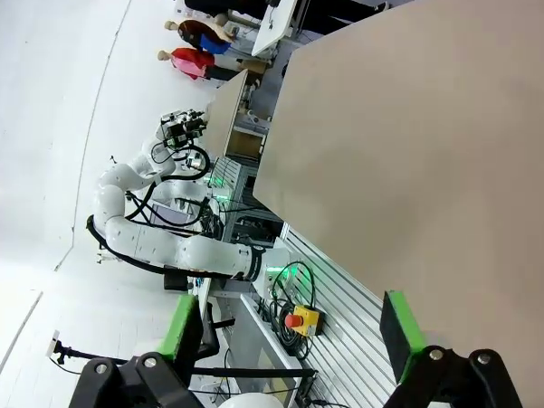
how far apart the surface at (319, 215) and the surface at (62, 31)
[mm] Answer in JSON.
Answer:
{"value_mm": 5341}
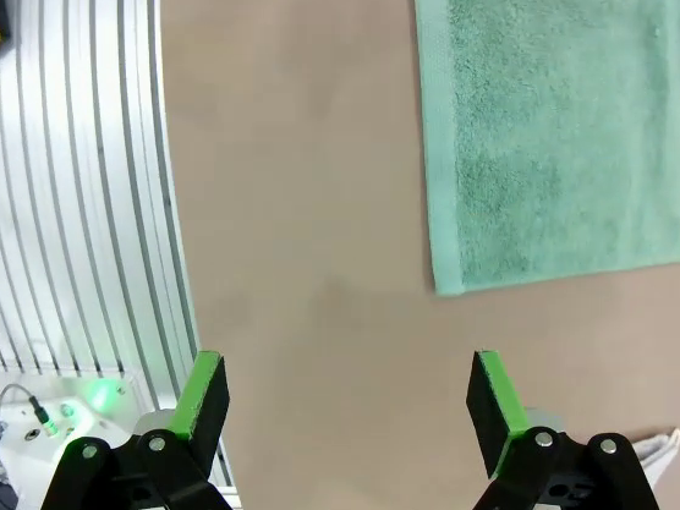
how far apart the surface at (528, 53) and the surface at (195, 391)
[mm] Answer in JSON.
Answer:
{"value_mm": 242}
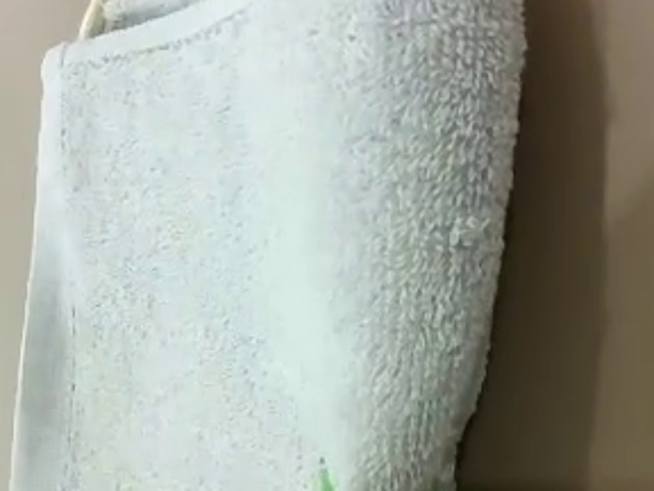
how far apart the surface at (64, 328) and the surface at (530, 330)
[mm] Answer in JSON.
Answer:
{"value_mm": 140}
